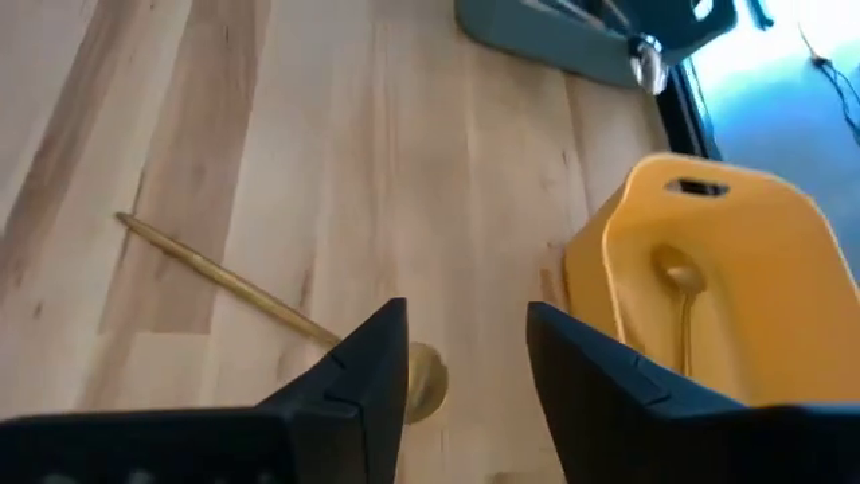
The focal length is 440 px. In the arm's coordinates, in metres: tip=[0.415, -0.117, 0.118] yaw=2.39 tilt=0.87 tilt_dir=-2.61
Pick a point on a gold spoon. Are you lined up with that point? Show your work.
Gold spoon: at (230, 281)
Where the gripper would land if lowered vertically: (378, 385)
Gap right in the image ≈ -0.076 m
Gap up in the image ≈ 0.043 m
Image right, in the arm's axes = (cos(yaw), sin(yaw)) = (cos(2.39), sin(2.39)) = (-0.731, 0.683)
Image up, in the arm's axes = (-sin(yaw), cos(yaw)) = (-0.683, -0.731)
Move = gap right × image right + gap up × image up = -0.076 × (-0.731, 0.683) + 0.043 × (-0.683, -0.731) = (0.026, -0.083) m
New position = tip + move = (0.415, -0.117) + (0.026, -0.083) = (0.441, -0.200) m
Length of the move = √(0.026² + (-0.083)²) = 0.087 m
Lined up (within 0.02 m)? 0.087 ≥ 0.02, so no
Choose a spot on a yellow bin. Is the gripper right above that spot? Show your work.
Yellow bin: at (711, 230)
Where the gripper would land if lowered vertically: (378, 385)
Gap right in the image ≈ 0.206 m
Gap up in the image ≈ 0.103 m
Image right, in the arm's axes = (cos(yaw), sin(yaw)) = (cos(2.39), sin(2.39)) = (-0.731, 0.683)
Image up, in the arm's axes = (-sin(yaw), cos(yaw)) = (-0.683, -0.731)
Move = gap right × image right + gap up × image up = 0.206 × (-0.731, 0.683) + 0.103 × (-0.683, -0.731) = (-0.221, 0.065) m
New position = tip + move = (0.415, -0.117) + (-0.221, 0.065) = (0.194, -0.052) m
Length of the move = √((-0.221)² + 0.065²) = 0.230 m
Lined up (within 0.02 m)? 0.230 ≥ 0.02, so no
